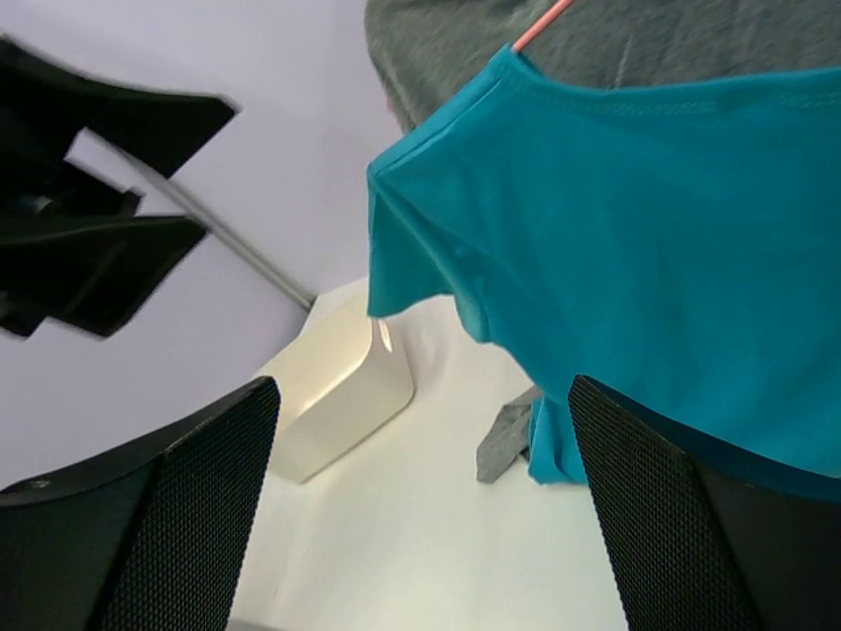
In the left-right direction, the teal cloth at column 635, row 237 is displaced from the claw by 11.1 cm to the right.
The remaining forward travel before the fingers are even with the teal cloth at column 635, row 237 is 12.3 cm.
